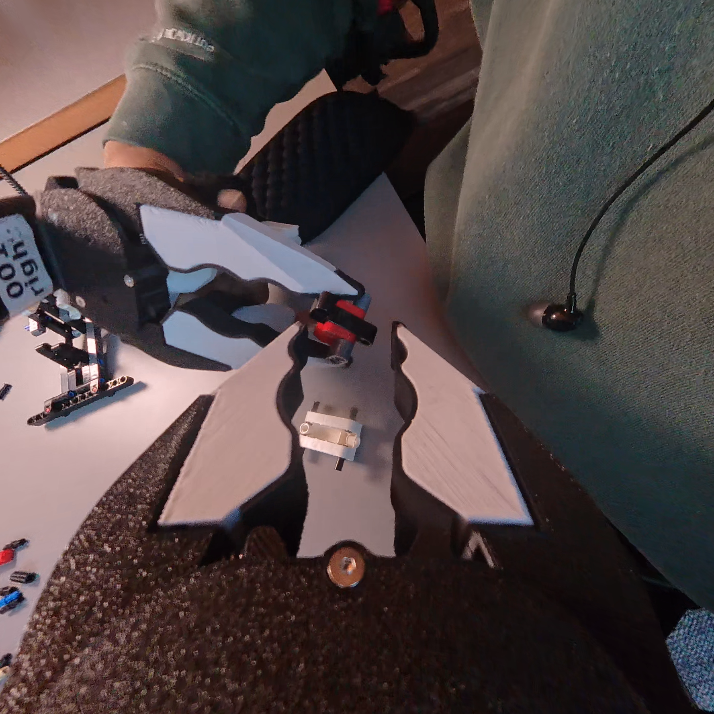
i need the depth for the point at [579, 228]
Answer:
Roughly 11.6 centimeters
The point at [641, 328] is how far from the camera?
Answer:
Roughly 10.8 centimeters
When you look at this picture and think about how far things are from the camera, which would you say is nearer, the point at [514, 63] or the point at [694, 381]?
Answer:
The point at [694, 381]
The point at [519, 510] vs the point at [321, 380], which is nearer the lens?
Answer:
The point at [519, 510]
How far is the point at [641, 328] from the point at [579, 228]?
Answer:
Roughly 4.0 centimeters
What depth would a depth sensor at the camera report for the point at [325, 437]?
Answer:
Roughly 21.8 centimeters
